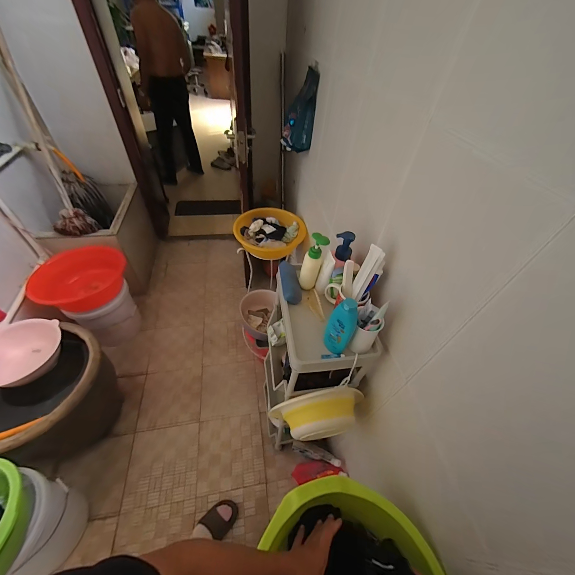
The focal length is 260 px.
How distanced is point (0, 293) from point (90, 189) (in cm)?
84.4

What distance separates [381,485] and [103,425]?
1386 mm

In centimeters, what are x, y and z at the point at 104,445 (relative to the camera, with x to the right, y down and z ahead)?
(-92.6, 79.8, 130.5)

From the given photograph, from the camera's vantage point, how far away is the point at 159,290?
2.29 metres

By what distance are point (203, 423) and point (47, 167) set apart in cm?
172.1

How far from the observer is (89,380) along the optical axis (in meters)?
1.00

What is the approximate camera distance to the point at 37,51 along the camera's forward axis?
48.19 inches

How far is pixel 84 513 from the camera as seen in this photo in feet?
3.43

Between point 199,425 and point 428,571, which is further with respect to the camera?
point 199,425

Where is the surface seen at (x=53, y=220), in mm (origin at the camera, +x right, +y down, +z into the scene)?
(-1435, -413, 1583)

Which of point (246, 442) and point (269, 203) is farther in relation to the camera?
point (269, 203)

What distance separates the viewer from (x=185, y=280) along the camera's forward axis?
2.45 meters

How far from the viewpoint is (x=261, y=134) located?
1.96 metres

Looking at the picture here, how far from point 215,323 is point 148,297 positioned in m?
0.65

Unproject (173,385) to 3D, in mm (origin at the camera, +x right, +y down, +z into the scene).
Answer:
(-707, 609, 1602)

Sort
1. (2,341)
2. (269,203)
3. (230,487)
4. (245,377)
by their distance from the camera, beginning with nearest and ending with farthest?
(2,341) < (230,487) < (245,377) < (269,203)

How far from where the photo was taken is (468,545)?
0.47 metres

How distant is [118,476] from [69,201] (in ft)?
5.37

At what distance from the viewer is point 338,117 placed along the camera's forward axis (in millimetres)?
968

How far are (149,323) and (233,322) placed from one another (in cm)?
61.4

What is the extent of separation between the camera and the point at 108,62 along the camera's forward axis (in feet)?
4.67

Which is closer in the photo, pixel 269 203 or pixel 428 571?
pixel 428 571

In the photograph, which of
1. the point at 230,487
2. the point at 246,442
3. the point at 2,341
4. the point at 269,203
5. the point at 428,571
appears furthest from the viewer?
the point at 269,203
